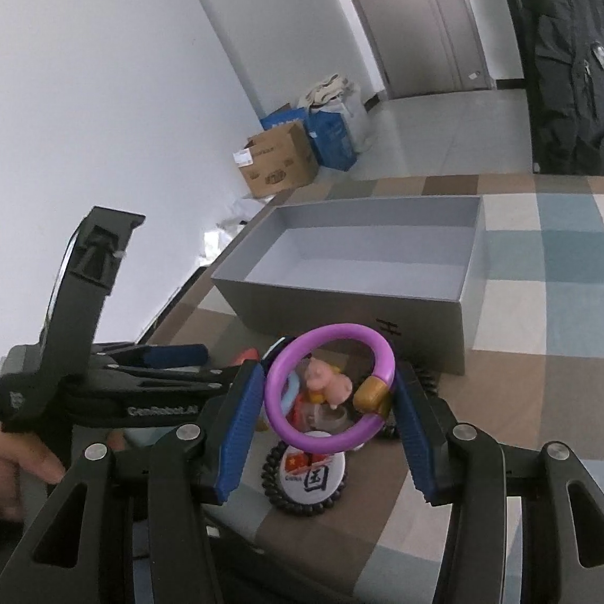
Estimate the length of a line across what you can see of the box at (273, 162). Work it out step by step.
Real span ~ 29.0 cm
Endpoints: (242, 175), (311, 147)
Apparent span = sqrt((311 - 242)**2 + (175 - 147)**2) = 74 px
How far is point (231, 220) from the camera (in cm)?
125.6
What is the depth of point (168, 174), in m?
1.018
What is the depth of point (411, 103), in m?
2.105
